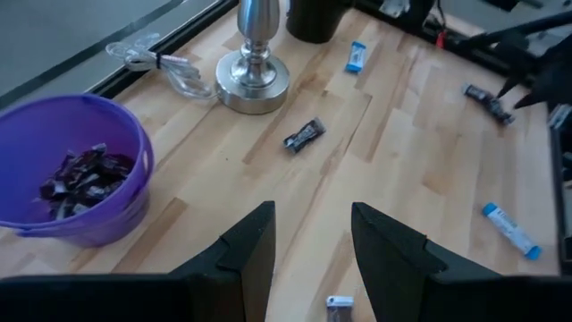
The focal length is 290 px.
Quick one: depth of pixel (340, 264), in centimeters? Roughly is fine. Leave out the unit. 37
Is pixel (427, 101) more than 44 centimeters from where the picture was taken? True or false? true
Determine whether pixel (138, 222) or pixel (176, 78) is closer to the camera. pixel (138, 222)
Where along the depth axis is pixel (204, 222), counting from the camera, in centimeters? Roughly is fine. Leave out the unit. 37
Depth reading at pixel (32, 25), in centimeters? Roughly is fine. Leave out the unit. 165
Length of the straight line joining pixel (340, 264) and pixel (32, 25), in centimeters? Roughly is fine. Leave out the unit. 221
